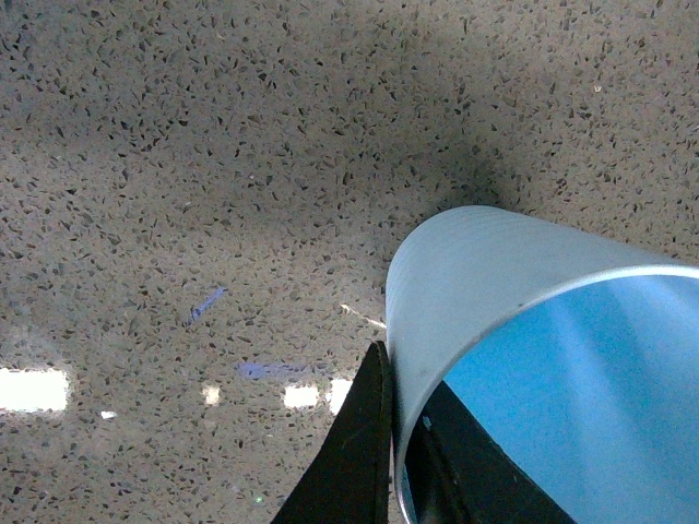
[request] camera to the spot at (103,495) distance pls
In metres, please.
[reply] 0.159 metres
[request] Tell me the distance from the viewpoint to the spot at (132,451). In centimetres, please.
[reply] 15.7 centimetres
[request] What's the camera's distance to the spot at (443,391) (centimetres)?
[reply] 8.0 centimetres
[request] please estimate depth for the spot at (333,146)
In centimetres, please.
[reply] 14.5 centimetres
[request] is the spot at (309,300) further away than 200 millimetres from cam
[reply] nope
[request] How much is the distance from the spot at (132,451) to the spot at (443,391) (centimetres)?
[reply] 13.1 centimetres
